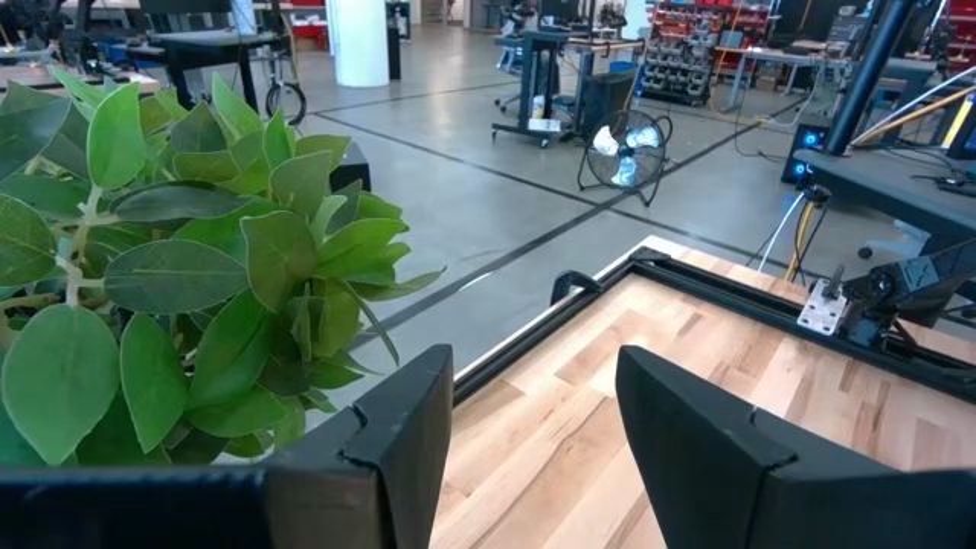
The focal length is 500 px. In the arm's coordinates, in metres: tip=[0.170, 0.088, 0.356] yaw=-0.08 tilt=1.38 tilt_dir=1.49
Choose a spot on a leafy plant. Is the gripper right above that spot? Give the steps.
Leafy plant: pixel (199, 269)
Where the gripper would land: below the image
Error right in the image ≈ -0.094 m
Error up in the image ≈ 0.039 m
Image right, in the arm's axes = (cos(yaw), sin(yaw)) = (cos(-0.08), sin(-0.08)) = (0.997, -0.080)
Image up, in the arm's axes = (-sin(yaw), cos(yaw)) = (0.080, 0.997)
Move = error right × image right + error up × image up = -0.094 × (0.997, -0.080) + 0.039 × (0.080, 0.997) = (-0.091, 0.046) m
Target = tip + move = (0.170, 0.088) + (-0.091, 0.046) = (0.079, 0.134) m
Length of the move = √((-0.091)² + 0.046²) = 0.102 m
Lined up (within 0.02 m)? 0.102 ≥ 0.02, so no
